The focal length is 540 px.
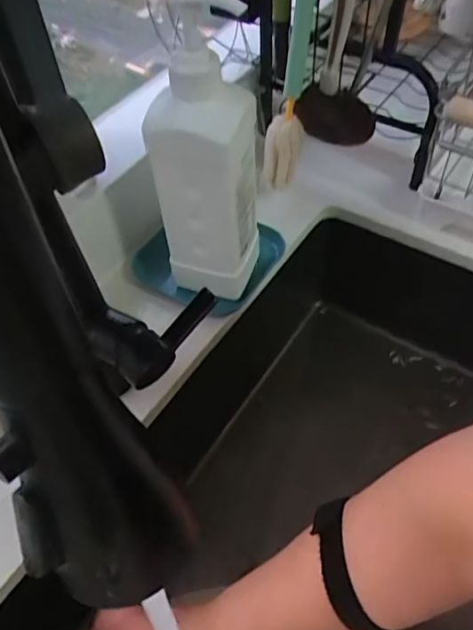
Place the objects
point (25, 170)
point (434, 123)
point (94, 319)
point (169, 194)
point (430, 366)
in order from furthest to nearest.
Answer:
point (430, 366) > point (434, 123) > point (169, 194) > point (94, 319) > point (25, 170)

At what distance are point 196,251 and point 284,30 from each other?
0.241 m

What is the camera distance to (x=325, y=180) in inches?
26.68

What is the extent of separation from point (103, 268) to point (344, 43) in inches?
13.56

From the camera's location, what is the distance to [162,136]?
1.385 ft

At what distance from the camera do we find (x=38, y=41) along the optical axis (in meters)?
0.429

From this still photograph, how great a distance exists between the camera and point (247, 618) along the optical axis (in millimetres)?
392

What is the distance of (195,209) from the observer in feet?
1.577

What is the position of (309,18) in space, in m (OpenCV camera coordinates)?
(0.074, -0.298, 0.538)

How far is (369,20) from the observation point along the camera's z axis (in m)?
0.540

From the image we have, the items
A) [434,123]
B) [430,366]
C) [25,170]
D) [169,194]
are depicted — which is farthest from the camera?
[430,366]

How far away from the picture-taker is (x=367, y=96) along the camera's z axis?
2.357ft

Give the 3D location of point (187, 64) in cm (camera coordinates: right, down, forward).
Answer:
(-3.7, -18.7, 40.0)

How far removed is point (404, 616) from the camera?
342 millimetres

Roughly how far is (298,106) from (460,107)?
172 mm

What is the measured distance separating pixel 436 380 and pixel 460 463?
1.394ft

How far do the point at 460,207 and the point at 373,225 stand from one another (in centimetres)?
9.8

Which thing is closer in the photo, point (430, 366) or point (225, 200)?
point (225, 200)

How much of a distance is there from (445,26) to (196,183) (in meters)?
0.554

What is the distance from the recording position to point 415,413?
2.362ft

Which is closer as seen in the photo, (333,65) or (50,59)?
(50,59)

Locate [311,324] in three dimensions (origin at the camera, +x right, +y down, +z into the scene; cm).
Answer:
(11.2, 1.5, 80.2)

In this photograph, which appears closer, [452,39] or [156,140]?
[156,140]
